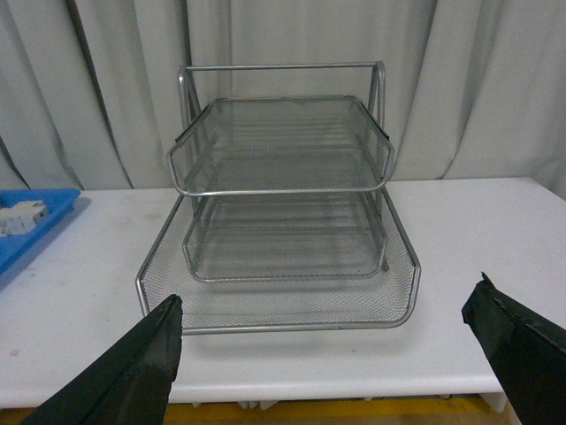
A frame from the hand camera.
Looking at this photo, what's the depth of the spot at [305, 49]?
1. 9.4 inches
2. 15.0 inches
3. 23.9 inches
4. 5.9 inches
3
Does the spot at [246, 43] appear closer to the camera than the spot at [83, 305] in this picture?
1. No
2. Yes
1
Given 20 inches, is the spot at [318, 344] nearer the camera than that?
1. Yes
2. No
1
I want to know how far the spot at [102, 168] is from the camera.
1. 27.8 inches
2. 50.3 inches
1
